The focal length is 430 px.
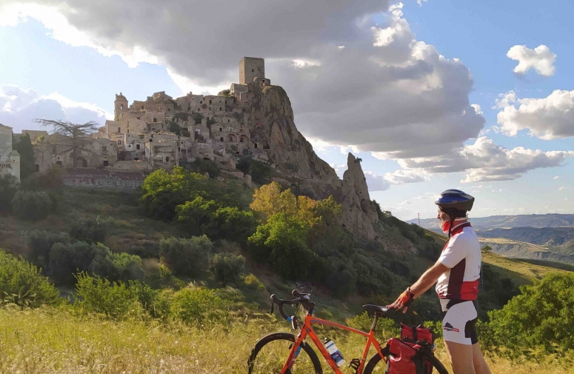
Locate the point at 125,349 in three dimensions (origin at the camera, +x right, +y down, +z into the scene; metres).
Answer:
(-1.90, 1.92, 5.01)

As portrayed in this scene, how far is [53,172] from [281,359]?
45.5 m

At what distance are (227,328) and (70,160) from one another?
49765mm

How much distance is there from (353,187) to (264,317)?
5597 centimetres

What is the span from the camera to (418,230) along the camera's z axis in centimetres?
7806

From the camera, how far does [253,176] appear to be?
6437 cm

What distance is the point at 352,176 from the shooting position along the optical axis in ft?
217

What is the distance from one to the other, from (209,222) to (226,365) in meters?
32.6

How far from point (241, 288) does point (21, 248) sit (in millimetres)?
12946

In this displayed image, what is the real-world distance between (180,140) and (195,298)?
50111mm

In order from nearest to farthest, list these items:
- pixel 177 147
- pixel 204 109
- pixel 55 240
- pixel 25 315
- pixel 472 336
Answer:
pixel 472 336 → pixel 25 315 → pixel 55 240 → pixel 177 147 → pixel 204 109

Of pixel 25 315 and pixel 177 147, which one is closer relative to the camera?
pixel 25 315

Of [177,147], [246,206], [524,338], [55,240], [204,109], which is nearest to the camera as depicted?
[524,338]

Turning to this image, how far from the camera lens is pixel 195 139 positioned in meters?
68.3

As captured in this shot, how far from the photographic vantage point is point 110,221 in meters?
33.3

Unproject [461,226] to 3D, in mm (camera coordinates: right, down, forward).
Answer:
(1664, 376, 3991)

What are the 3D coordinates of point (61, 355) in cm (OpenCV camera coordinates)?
(-247, 186, 470)

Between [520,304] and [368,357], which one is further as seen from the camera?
[520,304]

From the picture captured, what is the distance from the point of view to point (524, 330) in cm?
1909

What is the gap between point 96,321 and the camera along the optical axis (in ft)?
22.9

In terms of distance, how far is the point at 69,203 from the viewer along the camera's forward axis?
39382mm

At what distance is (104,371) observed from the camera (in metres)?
4.48

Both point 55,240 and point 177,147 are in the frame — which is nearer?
point 55,240
